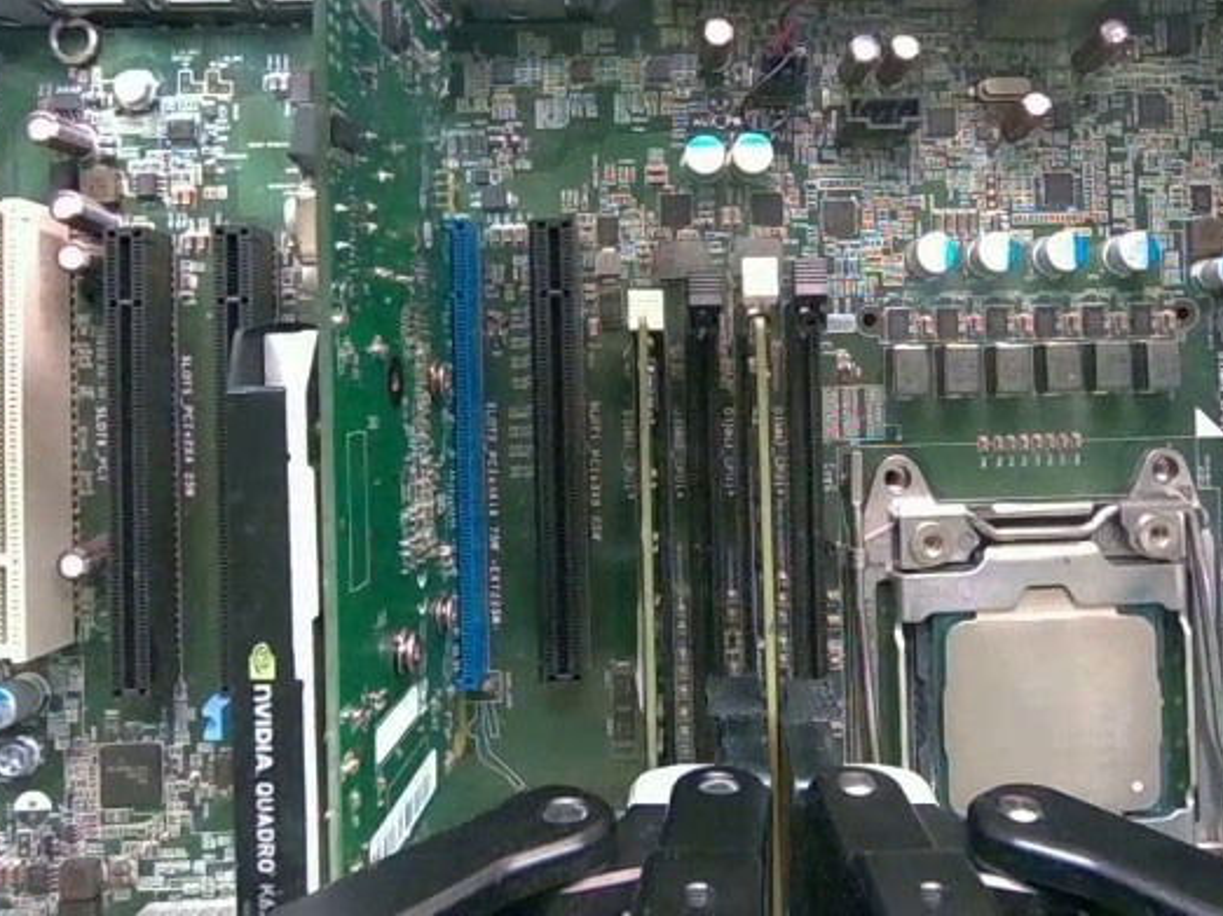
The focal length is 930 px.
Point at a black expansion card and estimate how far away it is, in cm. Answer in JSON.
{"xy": [270, 612], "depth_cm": 11.6}
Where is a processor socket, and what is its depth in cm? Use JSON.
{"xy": [1055, 682], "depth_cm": 18.3}
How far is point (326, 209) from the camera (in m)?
0.12
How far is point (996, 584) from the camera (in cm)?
18.3
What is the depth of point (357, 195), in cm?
12.6
